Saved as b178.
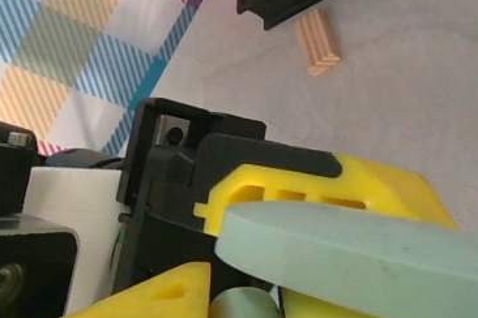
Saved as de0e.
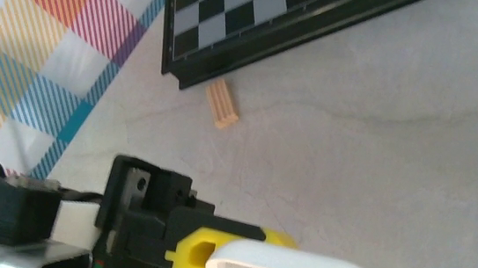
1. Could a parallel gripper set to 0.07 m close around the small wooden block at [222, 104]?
yes
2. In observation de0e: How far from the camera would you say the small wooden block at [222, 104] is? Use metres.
approx. 0.428 m
